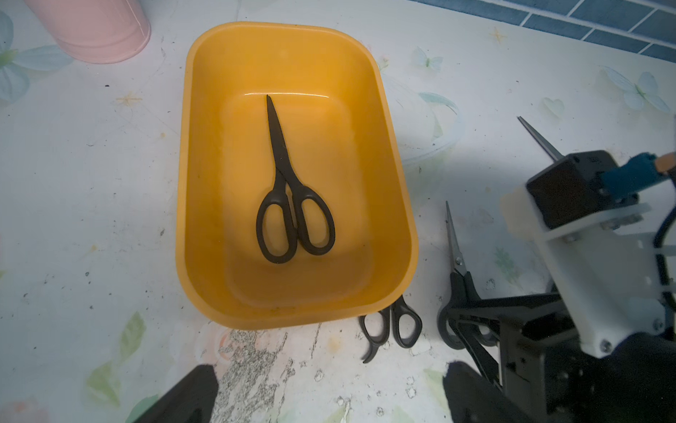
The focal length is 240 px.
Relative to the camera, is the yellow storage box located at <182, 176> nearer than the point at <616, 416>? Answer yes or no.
No
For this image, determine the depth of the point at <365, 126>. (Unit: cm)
24.5 cm
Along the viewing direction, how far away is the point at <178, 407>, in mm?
66 mm
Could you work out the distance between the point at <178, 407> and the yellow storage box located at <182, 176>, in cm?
13.6 cm
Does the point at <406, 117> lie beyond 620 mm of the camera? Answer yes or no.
No
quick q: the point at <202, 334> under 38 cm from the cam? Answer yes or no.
Yes
